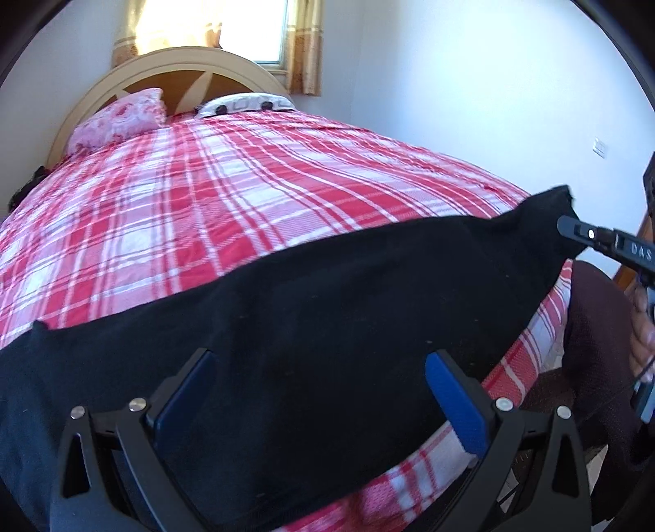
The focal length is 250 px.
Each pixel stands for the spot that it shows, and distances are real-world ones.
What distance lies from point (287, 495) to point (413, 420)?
77mm

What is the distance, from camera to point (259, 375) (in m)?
0.12

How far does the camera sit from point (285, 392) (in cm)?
11.9

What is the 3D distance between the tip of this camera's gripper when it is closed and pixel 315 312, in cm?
2.6

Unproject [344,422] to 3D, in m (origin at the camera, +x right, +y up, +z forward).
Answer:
(0.012, -0.072, 0.112)

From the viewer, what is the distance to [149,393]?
106 mm

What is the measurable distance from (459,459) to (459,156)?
5.804ft

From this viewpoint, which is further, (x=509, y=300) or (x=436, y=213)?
(x=436, y=213)

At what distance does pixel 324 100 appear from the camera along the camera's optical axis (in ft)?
5.53

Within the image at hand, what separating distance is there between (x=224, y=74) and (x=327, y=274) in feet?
5.88

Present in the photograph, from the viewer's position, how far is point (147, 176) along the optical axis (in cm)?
34.4

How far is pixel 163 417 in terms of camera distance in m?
0.06

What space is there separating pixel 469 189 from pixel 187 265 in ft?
1.36

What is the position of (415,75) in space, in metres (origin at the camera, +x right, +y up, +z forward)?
(0.702, 1.503, 1.276)

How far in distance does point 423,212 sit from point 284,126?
71.3cm

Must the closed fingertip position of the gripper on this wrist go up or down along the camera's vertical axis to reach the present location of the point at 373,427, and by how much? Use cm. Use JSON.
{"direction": "down", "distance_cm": 4.1}

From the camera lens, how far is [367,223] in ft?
0.73

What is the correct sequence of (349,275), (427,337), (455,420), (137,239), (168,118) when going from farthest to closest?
(168,118) → (137,239) → (349,275) → (427,337) → (455,420)

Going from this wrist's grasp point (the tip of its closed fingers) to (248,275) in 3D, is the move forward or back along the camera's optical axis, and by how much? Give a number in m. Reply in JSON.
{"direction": "forward", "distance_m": 0.034}

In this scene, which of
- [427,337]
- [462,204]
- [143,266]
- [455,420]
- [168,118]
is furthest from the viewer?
[168,118]

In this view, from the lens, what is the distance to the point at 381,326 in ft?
0.48

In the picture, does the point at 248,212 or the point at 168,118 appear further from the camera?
the point at 168,118

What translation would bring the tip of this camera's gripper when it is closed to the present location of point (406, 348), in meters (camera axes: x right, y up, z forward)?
(0.052, -0.006, 0.009)

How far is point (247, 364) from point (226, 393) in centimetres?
2.1

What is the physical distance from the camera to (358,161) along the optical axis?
1.516 feet

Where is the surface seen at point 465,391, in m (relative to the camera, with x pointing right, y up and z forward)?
(0.052, -0.039, 0.072)
